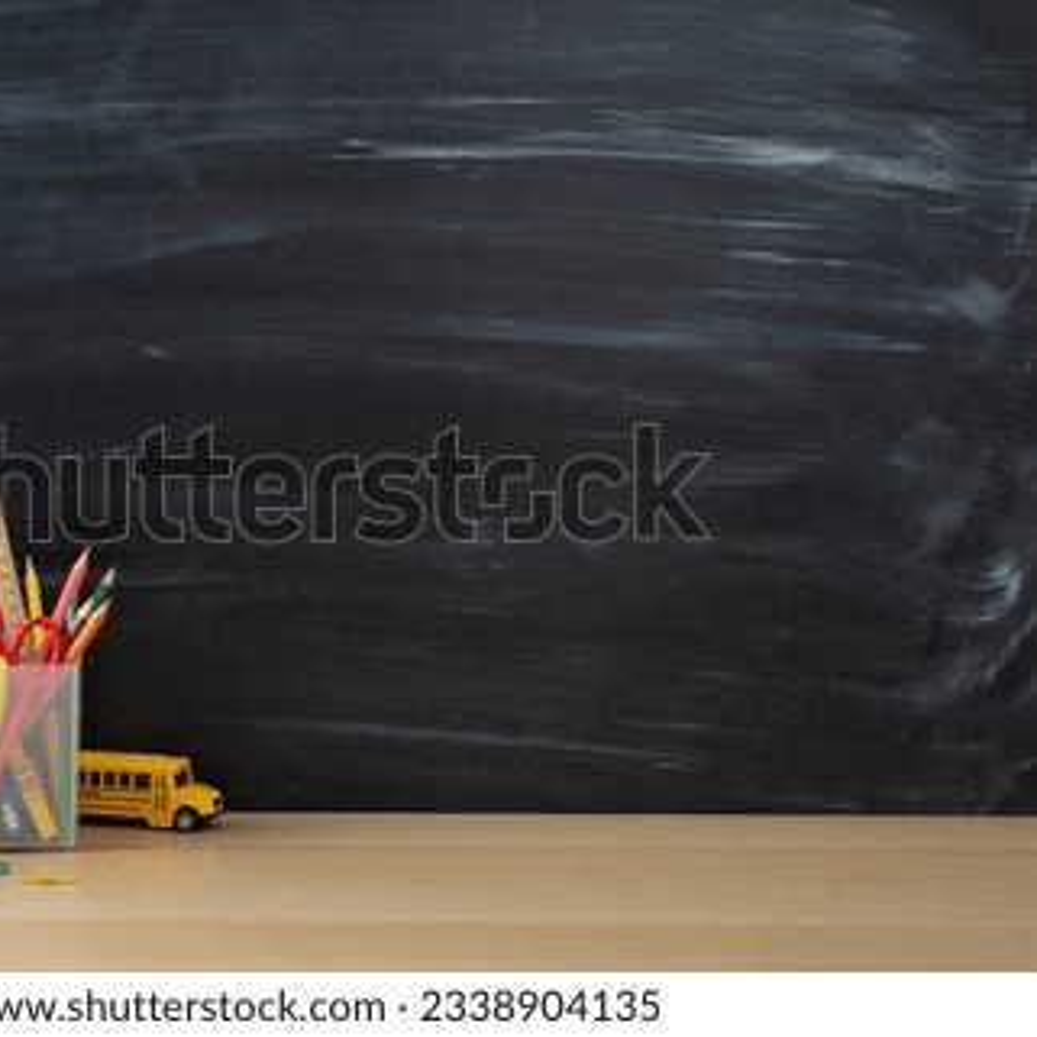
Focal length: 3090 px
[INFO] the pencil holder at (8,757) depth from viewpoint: 1.656 m
